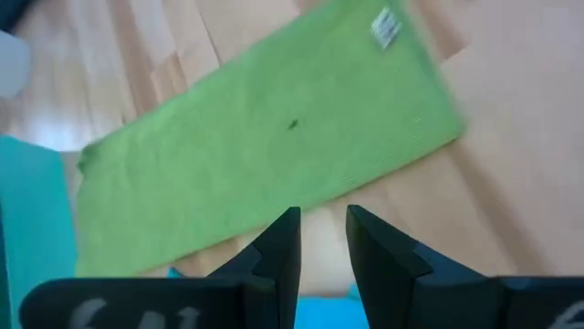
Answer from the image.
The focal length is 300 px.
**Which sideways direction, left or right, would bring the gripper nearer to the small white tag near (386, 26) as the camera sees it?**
Right.

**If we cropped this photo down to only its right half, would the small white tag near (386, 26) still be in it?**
Yes.

